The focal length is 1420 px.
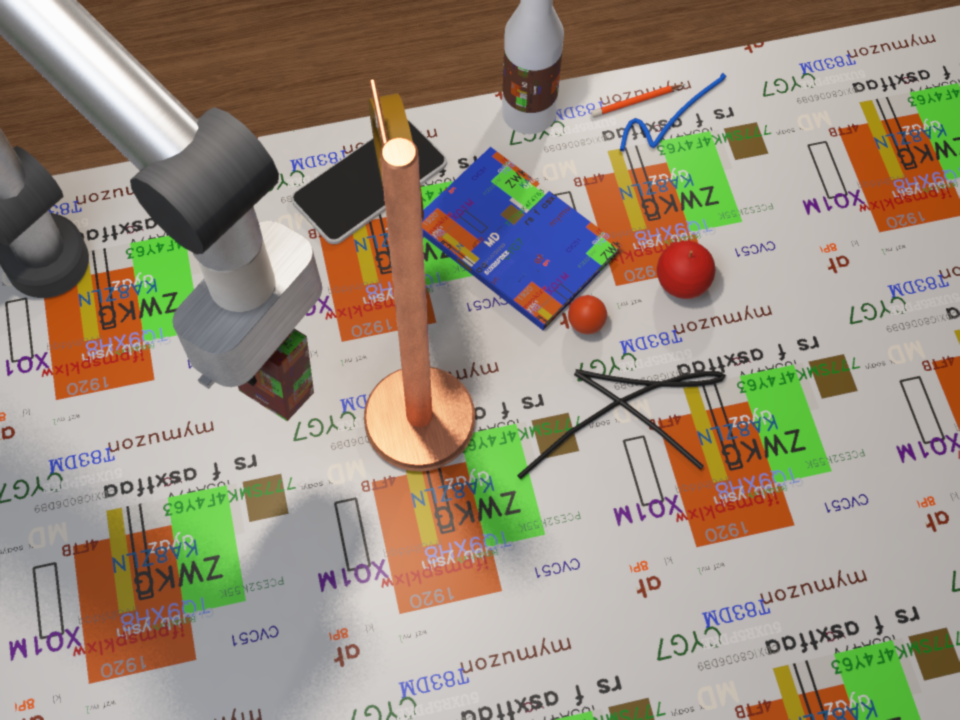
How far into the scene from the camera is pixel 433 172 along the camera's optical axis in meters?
1.524

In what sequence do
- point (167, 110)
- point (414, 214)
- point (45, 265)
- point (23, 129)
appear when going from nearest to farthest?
point (167, 110) < point (414, 214) < point (45, 265) < point (23, 129)

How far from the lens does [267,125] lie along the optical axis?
2.286m

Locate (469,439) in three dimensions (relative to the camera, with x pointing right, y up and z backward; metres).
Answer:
(-0.010, -0.078, -1.391)

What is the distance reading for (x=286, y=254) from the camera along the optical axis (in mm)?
1051

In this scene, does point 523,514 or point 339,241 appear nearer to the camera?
point 523,514

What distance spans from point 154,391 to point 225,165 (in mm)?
568

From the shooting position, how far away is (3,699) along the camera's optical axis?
1291 millimetres

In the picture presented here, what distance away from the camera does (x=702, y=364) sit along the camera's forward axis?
1.439m

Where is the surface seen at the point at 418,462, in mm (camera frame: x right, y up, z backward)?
(-60, -99, -1376)

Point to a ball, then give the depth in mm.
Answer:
(587, 314), 1419 mm

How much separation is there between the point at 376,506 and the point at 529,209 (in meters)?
0.359

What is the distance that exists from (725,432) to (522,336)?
0.740 feet

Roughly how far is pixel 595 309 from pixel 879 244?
1.062 ft

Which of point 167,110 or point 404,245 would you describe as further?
point 404,245

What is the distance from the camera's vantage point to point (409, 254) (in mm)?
1080

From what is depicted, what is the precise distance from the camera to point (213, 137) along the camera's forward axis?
35.56 inches

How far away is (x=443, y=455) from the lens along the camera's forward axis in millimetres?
1380
